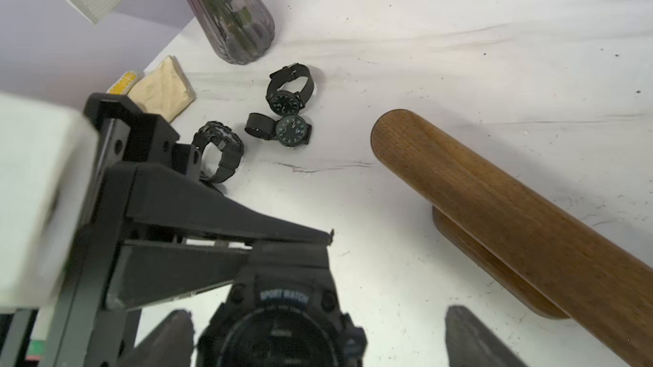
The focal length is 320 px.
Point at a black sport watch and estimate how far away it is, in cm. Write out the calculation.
Position in the image: (290, 129)
Edges: (248, 118), (310, 136)
Size in the image = sqrt((310 - 248)^2 + (136 - 118)^2) = 65 px
Real size: about 8.2 cm
Depth = focal length * real size / size in the image = 320 * 8.2 / 65 = 40.4 cm
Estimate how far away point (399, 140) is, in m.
0.270
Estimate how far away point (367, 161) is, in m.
0.364
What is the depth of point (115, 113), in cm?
13.4
